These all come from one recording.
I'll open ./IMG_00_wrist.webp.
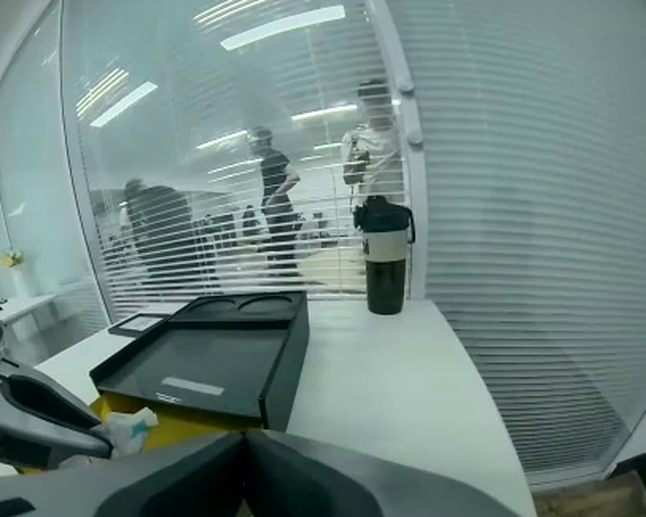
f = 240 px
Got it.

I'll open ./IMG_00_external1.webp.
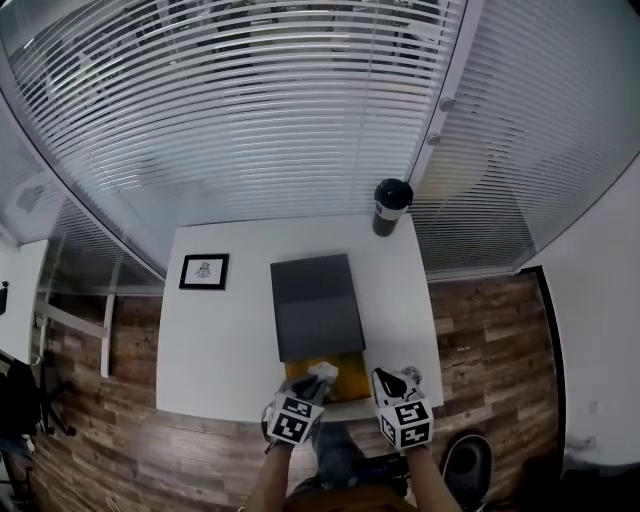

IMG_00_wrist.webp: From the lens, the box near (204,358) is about 21.6 cm away.
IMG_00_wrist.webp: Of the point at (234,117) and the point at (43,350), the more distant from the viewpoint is the point at (43,350).
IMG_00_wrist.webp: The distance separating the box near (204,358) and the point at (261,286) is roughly 37.7 cm.
